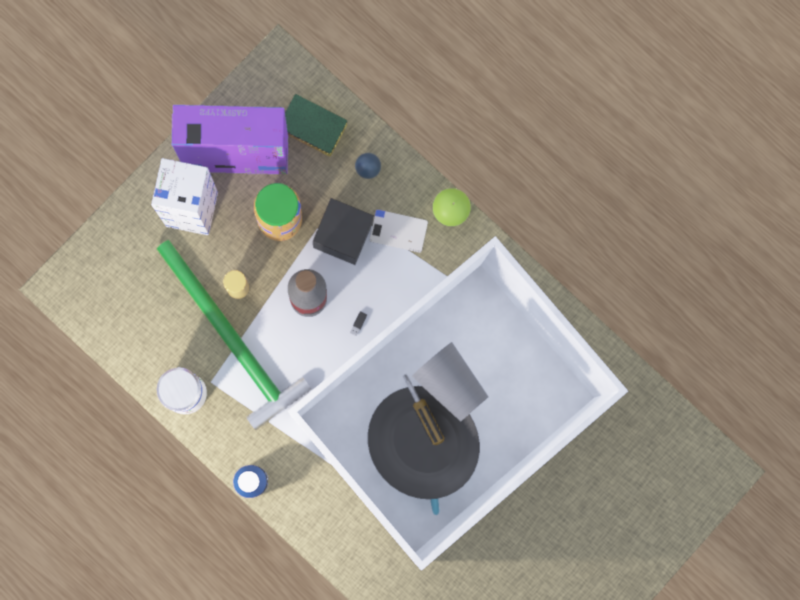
Relative to the camera, the ball at pixel (x=368, y=165) sits at a depth of 2.42 metres.
Relative to the camera, the spot at (x=595, y=441) sits at a depth of 2.42 metres.
Relative to the camera, the sponge at pixel (x=314, y=125) sits at a depth of 2.44 metres.
Relative to the camera, the box at pixel (x=231, y=138) sits at a depth of 2.24 metres.
Relative to the camera, the spot at (x=414, y=3) sits at a depth of 3.47 metres.
Relative to the camera, the plate at pixel (x=414, y=450) sits at a depth of 2.32 metres.
Along the camera's viewing axis, the spot at (x=160, y=207) is 2.24 metres out.
Going straight from the sponge at pixel (x=314, y=125) to the ball at pixel (x=368, y=165) covers 0.11 metres.
